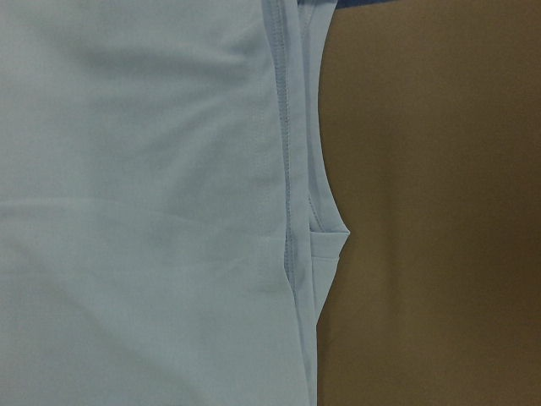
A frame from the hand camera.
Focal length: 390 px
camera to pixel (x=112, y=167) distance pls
Approximately 282 millimetres.
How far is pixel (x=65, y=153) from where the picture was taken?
Roughly 286 millimetres from the viewpoint.
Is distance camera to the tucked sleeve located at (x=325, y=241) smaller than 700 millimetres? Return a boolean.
true
